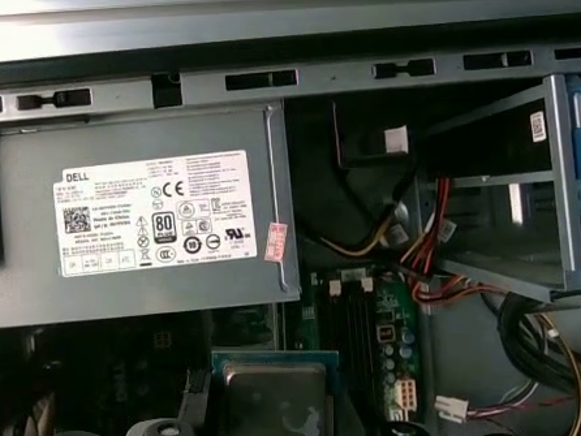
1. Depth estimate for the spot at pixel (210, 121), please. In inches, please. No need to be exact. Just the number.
8
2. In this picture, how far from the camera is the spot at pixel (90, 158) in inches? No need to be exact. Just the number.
8
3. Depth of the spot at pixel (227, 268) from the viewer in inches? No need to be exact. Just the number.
8
